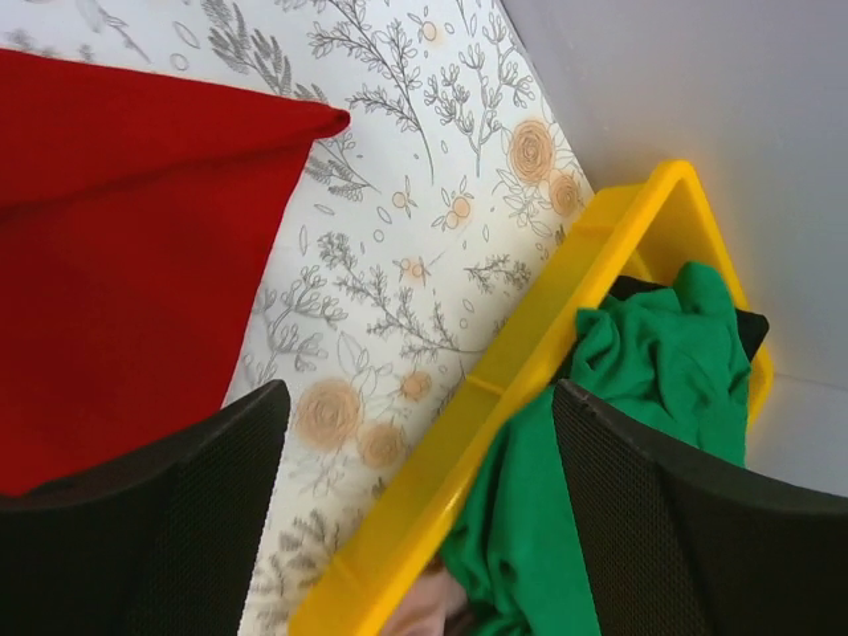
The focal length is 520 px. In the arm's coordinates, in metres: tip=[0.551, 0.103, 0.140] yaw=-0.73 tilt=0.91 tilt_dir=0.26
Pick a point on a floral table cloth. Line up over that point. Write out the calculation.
Floral table cloth: at (428, 212)
Where the gripper would land: (271, 330)
Error right in the picture ~ 0.090 m
Error up in the picture ~ 0.059 m
Picture right, in the arm's axes = (cos(yaw), sin(yaw)) = (cos(-0.73), sin(-0.73)) = (0.745, -0.667)
Picture up, in the arm's axes = (-sin(yaw), cos(yaw)) = (0.667, 0.745)
Move = error right * picture right + error up * picture up = 0.090 * (0.745, -0.667) + 0.059 * (0.667, 0.745) = (0.106, -0.016) m
Target = tip + move = (0.551, 0.103) + (0.106, -0.016) = (0.657, 0.087) m
Length of the move = sqrt(0.106**2 + (-0.016)**2) = 0.107 m
Lined up before the move (within 0.02 m)? 0.107 >= 0.02, so no
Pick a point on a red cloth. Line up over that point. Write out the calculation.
Red cloth: at (149, 184)
Where the gripper would land: (271, 330)
Error right in the picture ~ -0.049 m
Error up in the picture ~ 0.066 m
Picture right, in the arm's axes = (cos(yaw), sin(yaw)) = (cos(-0.73), sin(-0.73)) = (0.745, -0.667)
Picture up, in the arm's axes = (-sin(yaw), cos(yaw)) = (0.667, 0.745)
Move = error right * picture right + error up * picture up = -0.049 * (0.745, -0.667) + 0.066 * (0.667, 0.745) = (0.008, 0.082) m
Target = tip + move = (0.551, 0.103) + (0.008, 0.082) = (0.559, 0.185) m
Length of the move = sqrt(0.008**2 + 0.082**2) = 0.082 m
Lined up before the move (within 0.02 m)? 0.082 >= 0.02, so no
